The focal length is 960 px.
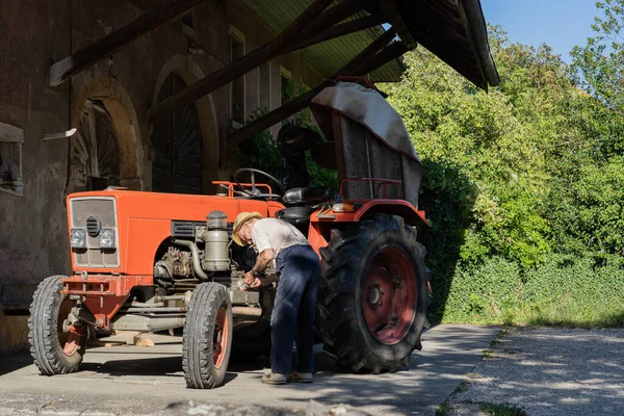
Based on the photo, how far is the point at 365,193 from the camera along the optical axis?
1032 centimetres

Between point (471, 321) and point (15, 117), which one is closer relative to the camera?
point (15, 117)

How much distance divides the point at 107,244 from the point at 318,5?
19.4ft

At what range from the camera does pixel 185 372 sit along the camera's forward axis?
658 cm

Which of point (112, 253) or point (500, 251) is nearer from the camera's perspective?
point (112, 253)

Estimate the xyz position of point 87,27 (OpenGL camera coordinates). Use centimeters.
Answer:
(-264, 212, -1128)

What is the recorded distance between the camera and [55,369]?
7184 mm

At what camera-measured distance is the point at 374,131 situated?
1014cm

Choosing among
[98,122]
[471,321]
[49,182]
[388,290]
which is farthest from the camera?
[471,321]

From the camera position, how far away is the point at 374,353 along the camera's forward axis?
7.74 m

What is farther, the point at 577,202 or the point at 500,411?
the point at 577,202

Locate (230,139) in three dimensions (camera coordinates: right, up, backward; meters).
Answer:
(-1.31, 1.10, -15.41)

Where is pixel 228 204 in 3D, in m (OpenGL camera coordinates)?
(-0.68, 0.03, -7.81)

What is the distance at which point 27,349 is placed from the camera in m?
9.66

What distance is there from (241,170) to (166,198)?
0.78 metres

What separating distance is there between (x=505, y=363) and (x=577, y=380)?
3.99 ft

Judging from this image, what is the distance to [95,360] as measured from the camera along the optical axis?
8625mm

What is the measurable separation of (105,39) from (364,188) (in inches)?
128

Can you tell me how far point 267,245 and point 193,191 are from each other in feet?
26.7

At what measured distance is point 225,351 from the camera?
693cm

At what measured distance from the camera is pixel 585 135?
21.3 meters

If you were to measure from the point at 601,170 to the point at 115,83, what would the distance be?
8.46 m

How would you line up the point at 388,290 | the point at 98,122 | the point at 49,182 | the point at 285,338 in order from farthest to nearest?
the point at 98,122
the point at 49,182
the point at 388,290
the point at 285,338
